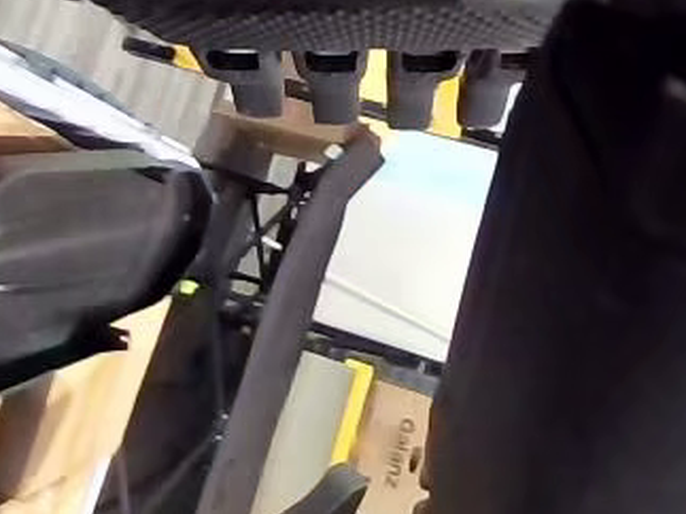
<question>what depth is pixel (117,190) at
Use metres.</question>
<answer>I'd say 0.459 m.</answer>
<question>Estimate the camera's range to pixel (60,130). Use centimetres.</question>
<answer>Estimated at 41.7 cm.</answer>
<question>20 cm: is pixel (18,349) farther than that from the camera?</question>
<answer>Yes</answer>
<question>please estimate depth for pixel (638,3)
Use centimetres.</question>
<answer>The camera is 4.9 cm from pixel (638,3).</answer>
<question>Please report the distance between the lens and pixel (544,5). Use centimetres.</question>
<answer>It's about 5.8 cm away.</answer>
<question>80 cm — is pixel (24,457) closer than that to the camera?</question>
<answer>Yes</answer>
